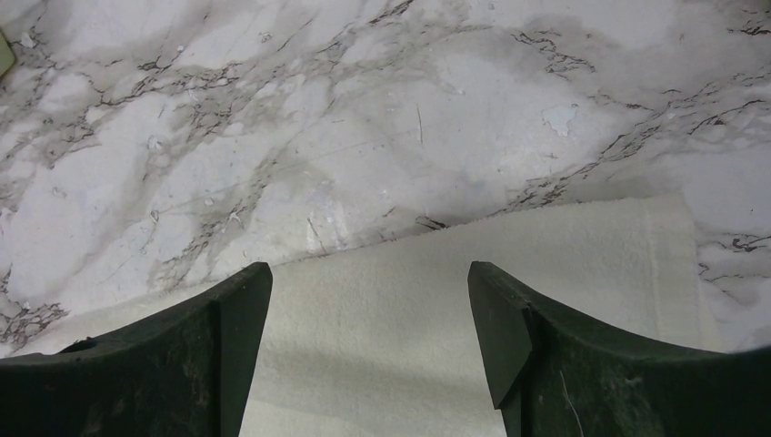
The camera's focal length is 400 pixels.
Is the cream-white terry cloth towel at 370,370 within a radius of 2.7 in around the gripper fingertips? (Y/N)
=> N
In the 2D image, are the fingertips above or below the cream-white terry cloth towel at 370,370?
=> above
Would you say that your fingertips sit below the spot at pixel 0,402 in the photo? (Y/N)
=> N
